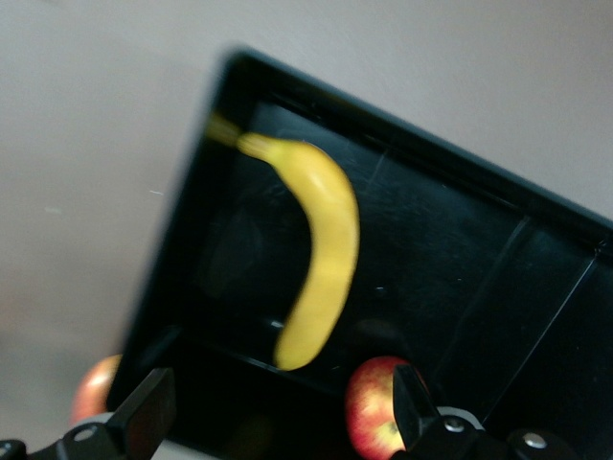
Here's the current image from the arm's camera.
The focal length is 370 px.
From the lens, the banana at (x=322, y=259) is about 0.275 m away.
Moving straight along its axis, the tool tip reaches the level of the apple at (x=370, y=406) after 0.112 m.
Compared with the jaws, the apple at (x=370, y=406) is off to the right.
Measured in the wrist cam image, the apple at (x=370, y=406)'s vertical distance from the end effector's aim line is 0.080 m down.
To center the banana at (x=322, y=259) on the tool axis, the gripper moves 0.020 m right and 0.034 m up.
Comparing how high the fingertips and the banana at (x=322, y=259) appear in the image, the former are lower.
